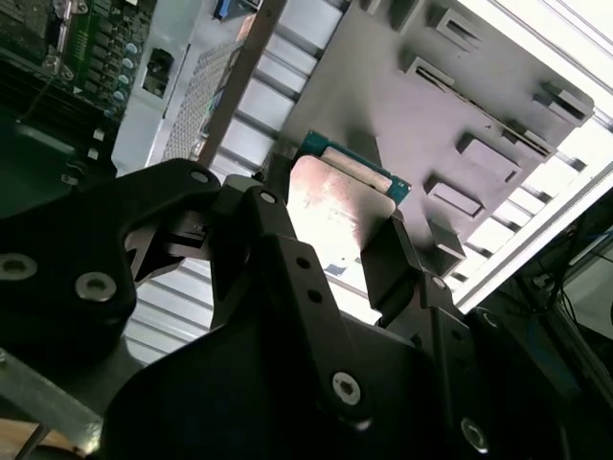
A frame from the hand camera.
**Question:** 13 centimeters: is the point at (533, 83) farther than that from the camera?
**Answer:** Yep.

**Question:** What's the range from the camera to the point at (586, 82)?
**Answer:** Approximately 30.8 centimeters.

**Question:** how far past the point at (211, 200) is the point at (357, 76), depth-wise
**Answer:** Approximately 20.4 centimeters.

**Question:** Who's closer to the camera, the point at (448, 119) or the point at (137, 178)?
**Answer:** The point at (137, 178).

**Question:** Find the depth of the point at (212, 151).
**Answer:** Approximately 34.2 centimeters.

